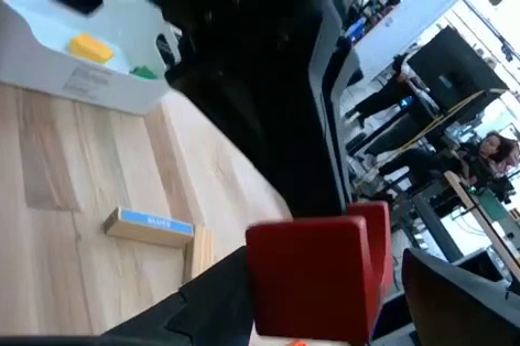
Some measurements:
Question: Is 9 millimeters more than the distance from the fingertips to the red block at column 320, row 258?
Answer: No.

